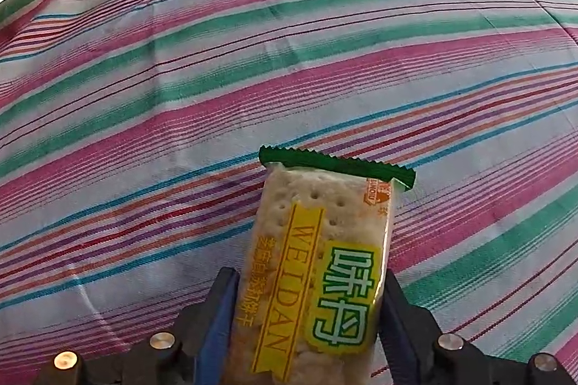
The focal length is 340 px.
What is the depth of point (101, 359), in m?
0.068
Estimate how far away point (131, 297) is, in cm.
11.7
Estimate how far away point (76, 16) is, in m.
0.194
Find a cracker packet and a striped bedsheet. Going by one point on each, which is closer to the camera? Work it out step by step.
Cracker packet: at (295, 374), depth ≈ 9.0 cm
Striped bedsheet: at (70, 176), depth ≈ 13.9 cm
Compare the depths: 9.0 < 13.9
Answer: cracker packet
